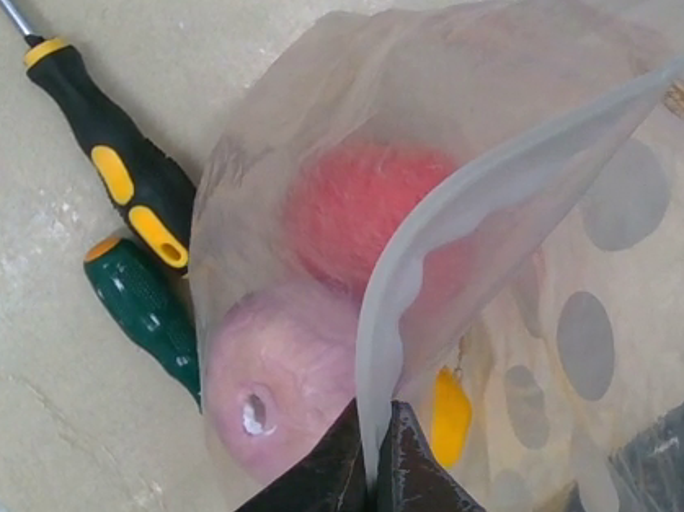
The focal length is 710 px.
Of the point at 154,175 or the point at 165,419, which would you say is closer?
the point at 154,175

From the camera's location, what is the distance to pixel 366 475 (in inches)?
3.88

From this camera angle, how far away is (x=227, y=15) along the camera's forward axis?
0.981 ft

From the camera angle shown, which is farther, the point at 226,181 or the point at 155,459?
the point at 155,459

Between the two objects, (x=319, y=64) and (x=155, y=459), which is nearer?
(x=319, y=64)

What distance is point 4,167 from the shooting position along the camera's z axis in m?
0.30

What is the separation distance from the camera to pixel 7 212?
300 millimetres

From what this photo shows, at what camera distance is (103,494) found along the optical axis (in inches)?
12.93

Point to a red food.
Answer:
(371, 211)

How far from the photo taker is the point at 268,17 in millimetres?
302

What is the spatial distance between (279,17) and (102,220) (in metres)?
0.11

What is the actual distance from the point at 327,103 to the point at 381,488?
9.09 inches

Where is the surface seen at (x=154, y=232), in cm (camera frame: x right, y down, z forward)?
(-7.2, -0.9, 28.3)

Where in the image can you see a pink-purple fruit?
(275, 390)

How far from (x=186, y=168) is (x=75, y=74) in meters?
0.06

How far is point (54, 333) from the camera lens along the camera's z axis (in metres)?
0.31

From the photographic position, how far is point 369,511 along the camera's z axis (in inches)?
3.57

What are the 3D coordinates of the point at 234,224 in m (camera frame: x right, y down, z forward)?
(-0.043, -0.013, 0.293)

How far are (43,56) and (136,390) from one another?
142 millimetres
